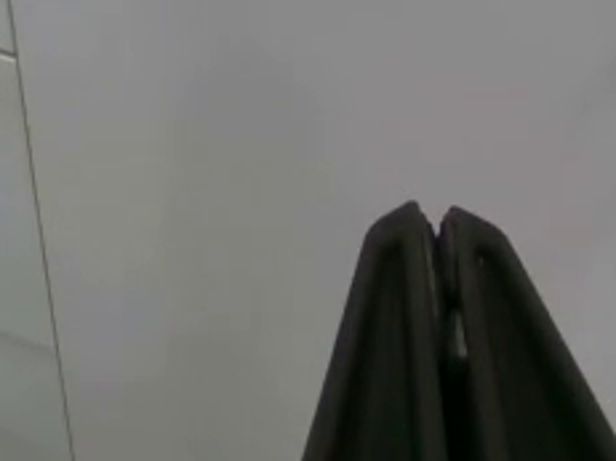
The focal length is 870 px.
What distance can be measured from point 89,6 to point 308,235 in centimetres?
16.0

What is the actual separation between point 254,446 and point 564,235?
0.271 m

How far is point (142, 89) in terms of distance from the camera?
1.542 feet

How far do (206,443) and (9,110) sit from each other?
0.246 meters

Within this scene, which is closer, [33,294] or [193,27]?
[193,27]

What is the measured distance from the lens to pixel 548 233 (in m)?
0.401

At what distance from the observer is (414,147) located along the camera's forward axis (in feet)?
1.358

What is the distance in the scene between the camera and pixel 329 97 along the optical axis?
42.1cm

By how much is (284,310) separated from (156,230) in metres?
0.087

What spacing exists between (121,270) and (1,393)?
0.666 feet

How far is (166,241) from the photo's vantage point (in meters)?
0.517

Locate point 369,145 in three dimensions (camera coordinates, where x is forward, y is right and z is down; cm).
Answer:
(42.4, 3.1, -4.0)

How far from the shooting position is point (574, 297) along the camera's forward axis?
407mm

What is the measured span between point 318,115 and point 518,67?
10.2 cm

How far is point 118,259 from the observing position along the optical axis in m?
0.543

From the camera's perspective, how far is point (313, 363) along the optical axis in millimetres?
512

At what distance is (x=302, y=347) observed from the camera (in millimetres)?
510

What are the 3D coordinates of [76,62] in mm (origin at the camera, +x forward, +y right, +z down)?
(482, -121, -88)

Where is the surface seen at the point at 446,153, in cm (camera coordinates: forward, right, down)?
(40.8, 6.6, -3.5)
